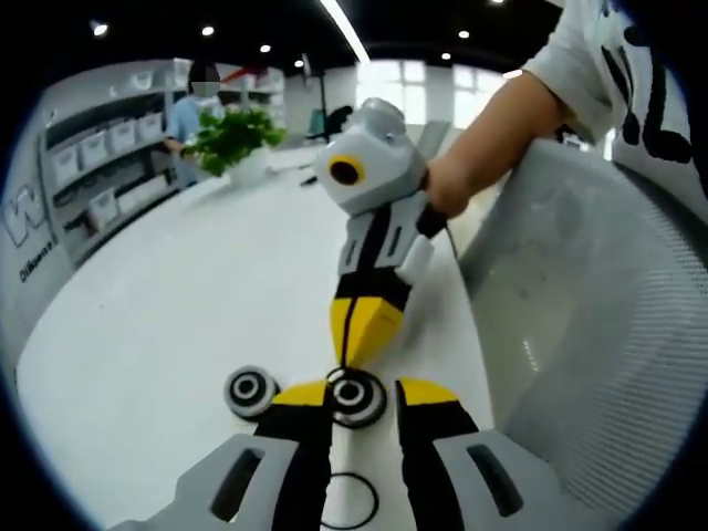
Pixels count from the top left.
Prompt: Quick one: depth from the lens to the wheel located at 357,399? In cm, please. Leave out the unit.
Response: 13

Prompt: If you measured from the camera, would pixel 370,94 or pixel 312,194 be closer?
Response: pixel 312,194

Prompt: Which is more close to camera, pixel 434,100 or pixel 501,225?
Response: pixel 501,225

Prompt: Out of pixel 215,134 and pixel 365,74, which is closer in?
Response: pixel 215,134

